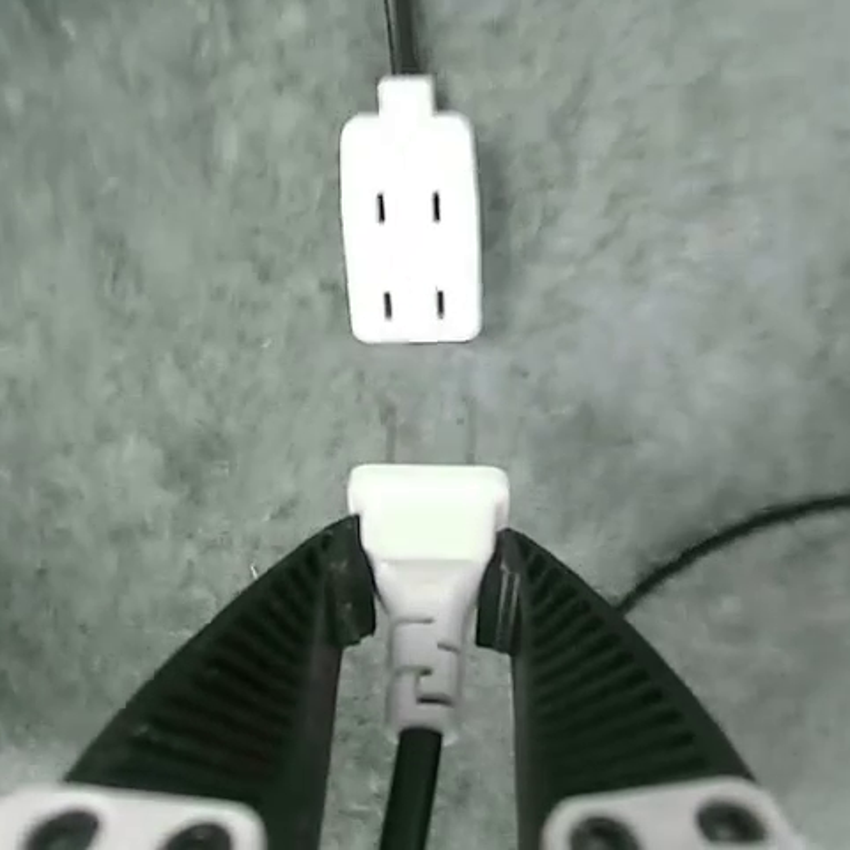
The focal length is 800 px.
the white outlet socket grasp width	2.9 cm
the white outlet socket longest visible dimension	5.5 cm
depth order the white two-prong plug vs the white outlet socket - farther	the white outlet socket
